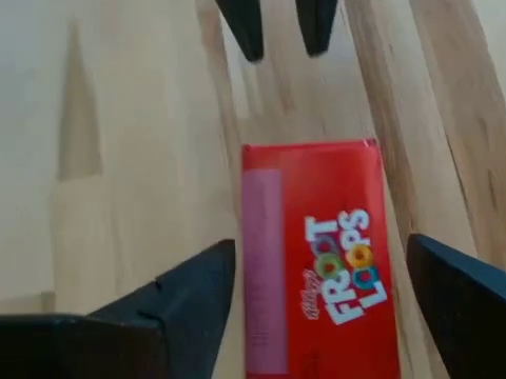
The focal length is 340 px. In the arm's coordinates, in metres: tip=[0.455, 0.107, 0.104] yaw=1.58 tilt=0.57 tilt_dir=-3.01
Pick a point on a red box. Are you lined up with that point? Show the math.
Red box: at (317, 266)
Spot straight below the gripper: (325, 248)
Offset right in the picture ≈ -0.002 m
Offset up in the picture ≈ -0.006 m
Picture right, in the arm's axes = (cos(yaw), sin(yaw)) = (cos(1.58), sin(1.58)) = (-0.009, 1.000)
Picture up, in the arm's axes = (-sin(yaw), cos(yaw)) = (-1.000, -0.009)
Move = offset right × picture right + offset up × picture up = -0.002 × (-0.009, 1.000) + (-0.006) × (-1.000, -0.009) = (0.006, -0.002) m
Goal = tip + move = (0.455, 0.107) + (0.006, -0.002) = (0.461, 0.105) m
Length of the move = √(0.006² + (-0.002)²) = 0.006 m
Lined up (within 0.02 m)? 0.006 < 0.02, so yes
